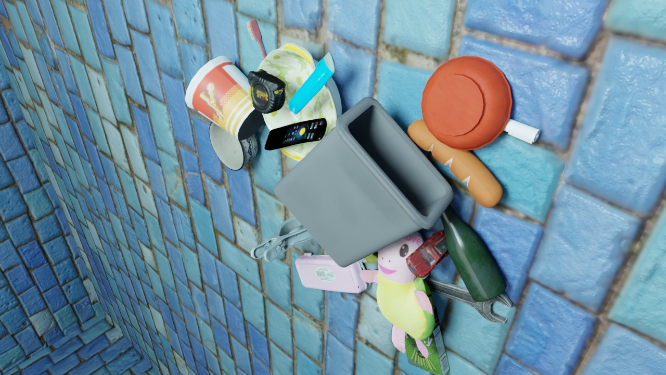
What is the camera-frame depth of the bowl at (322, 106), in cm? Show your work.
Edges: (264, 58), (327, 134)
Real span parallel to the image plane ≈ 17.0 cm
Span in the image = √((327 - 264)² + (134 - 58)²) = 99 px
Focal length ≈ 480 px
Distance = focal length × real span / span in the image = 480 × 17.0 / 99 = 82.4 cm
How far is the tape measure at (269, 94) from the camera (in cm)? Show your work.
Edges: (263, 70), (263, 113)
Real span parallel to the image plane ≈ 7.3 cm
Span in the image = 113 - 70 = 43 px
Distance = focal length × real span / span in the image = 480 × 7.3 / 43 = 81.5 cm
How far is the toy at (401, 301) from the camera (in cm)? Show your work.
Edges: (409, 235), (427, 356)
Real span parallel to the image plane ≈ 21.2 cm
Span in the image = √((427 - 409)² + (356 - 235)²) = 122 px
Distance = focal length × real span / span in the image = 480 × 21.2 / 122 = 83.4 cm
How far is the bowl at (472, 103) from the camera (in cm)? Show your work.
Edges: (467, 55), (467, 150)
Real span parallel to the image plane ≈ 12.2 cm
Span in the image = 150 - 55 = 95 px
Distance = focal length × real span / span in the image = 480 × 12.2 / 95 = 61.6 cm
